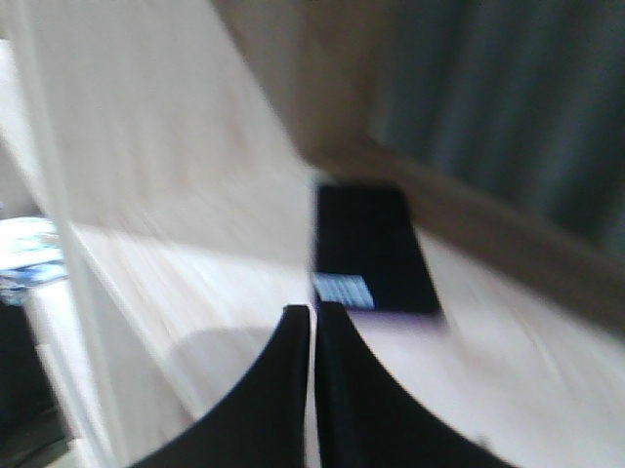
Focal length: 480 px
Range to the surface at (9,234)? approx. 0.876m
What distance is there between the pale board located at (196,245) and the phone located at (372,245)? approx. 0.120m
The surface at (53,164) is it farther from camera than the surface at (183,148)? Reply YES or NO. NO
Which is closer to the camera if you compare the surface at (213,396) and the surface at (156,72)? the surface at (213,396)
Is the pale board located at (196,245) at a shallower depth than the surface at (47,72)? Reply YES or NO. NO
